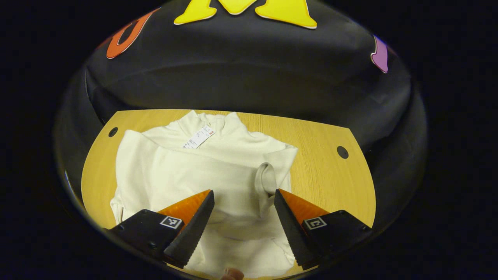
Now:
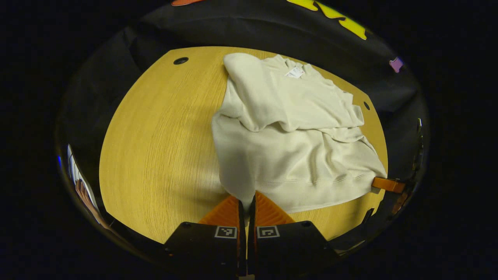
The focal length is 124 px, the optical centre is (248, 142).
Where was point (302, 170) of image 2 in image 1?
hidden
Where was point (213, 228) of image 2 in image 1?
on the gripper
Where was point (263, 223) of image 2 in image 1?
on the gripper
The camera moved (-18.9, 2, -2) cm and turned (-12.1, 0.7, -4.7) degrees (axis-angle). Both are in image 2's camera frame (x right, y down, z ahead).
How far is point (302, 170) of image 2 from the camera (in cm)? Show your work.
Match in image 1: hidden, so can't triangulate
Depth by eye ~ 17.3 cm
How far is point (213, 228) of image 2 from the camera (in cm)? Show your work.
Match in image 1: it moves with the camera, so can't triangulate
Depth by eye ~ 6.1 cm
